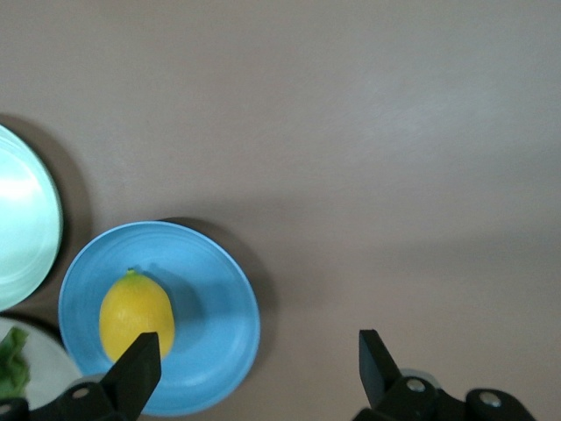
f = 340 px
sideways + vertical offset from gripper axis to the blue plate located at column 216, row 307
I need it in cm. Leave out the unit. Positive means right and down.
(-5.3, 5.3)
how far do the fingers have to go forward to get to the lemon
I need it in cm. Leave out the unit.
12.6
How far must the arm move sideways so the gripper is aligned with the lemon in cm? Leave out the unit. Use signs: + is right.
-11.6
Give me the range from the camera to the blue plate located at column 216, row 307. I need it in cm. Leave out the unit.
33.3
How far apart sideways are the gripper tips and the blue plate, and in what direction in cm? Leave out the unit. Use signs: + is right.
-5.3
